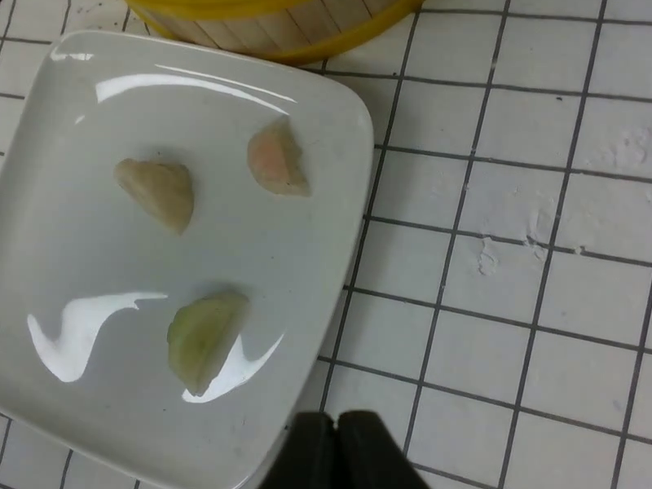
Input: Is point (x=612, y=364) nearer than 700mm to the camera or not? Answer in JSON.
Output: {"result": true}
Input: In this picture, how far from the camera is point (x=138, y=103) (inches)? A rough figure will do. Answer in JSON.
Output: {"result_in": 18}
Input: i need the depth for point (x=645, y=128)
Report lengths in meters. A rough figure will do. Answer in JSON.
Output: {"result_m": 0.37}
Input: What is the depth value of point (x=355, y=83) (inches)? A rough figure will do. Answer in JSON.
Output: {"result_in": 17}
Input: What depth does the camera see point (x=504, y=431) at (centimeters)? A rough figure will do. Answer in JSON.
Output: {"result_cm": 35}
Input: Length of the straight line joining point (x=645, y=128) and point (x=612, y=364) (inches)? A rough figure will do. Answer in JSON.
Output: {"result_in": 5}
